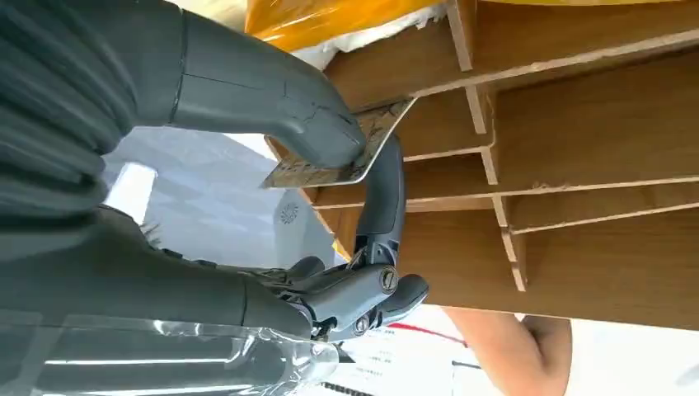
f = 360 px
Input: If I'm looking through this camera, how far away is the spot at pixel (361, 367), in meters?
Output: 5.74
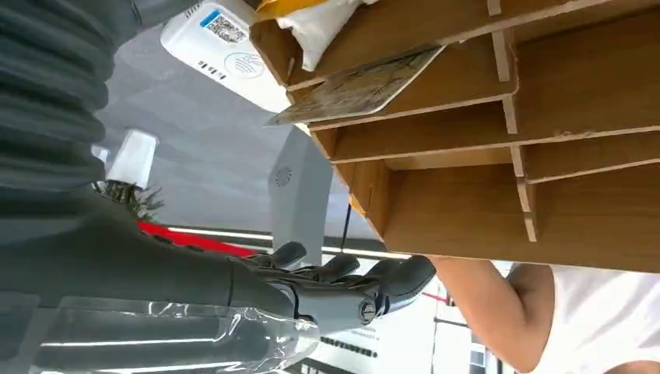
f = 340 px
Input: If I'm looking through this camera, how far away is the spot at pixel (448, 142), in meters?
Output: 0.17
